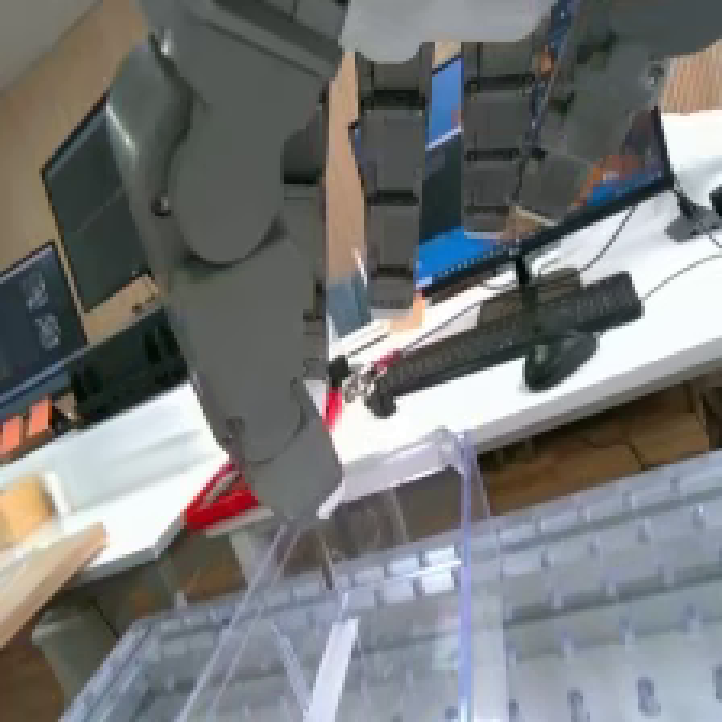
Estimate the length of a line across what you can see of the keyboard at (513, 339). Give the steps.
Actual size ~ 42.4 cm
Edge pixels: (368, 396), (632, 293)
Size in pixels = sqrt((632 - 368)**2 + (396 - 293)**2) = 283 px
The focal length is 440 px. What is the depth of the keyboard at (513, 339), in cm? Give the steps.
Distance from the camera = focal length * actual size / size in pixels = 440 * 42.4 / 283 = 65.9 cm
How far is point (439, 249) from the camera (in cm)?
92.7
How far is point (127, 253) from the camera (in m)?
1.137
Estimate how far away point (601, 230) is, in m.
1.053
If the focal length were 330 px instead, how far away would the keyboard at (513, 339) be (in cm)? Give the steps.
Distance from the camera = focal length * actual size / size in pixels = 330 * 42.4 / 283 = 49.4 cm
